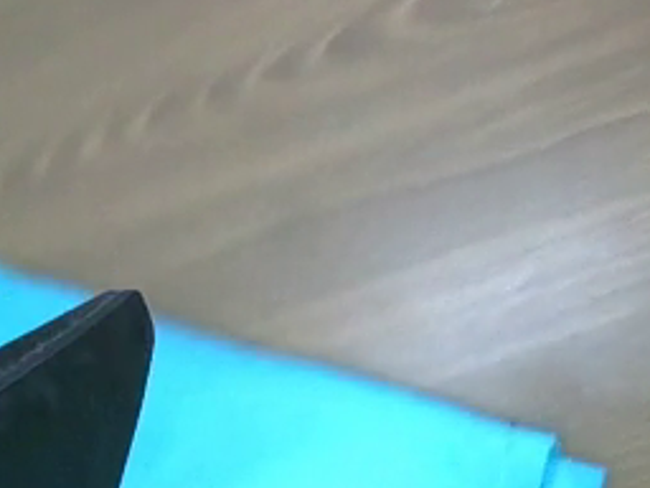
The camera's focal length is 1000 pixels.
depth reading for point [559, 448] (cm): 33.8
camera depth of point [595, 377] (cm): 33.8
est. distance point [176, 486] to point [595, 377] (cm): 15.3
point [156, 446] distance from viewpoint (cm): 37.2
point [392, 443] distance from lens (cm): 34.7
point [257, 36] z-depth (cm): 39.4
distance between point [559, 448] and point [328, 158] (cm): 13.6
